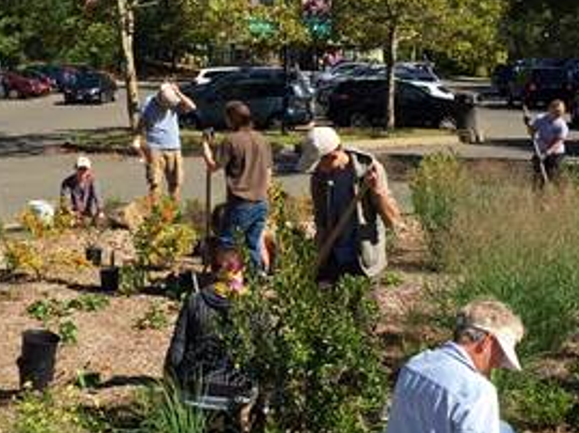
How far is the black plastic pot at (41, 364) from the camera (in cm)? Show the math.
Endpoints: (42, 328), (32, 390)
Actual span ≈ 33.3 cm
Span in the image = √((42 - 32)² + (390 - 328)²) = 63 px
Focal length ≈ 1200 px
Distance from the camera = focal length × actual span / span in the image = 1200 × 33.3 / 63 = 634.3 cm
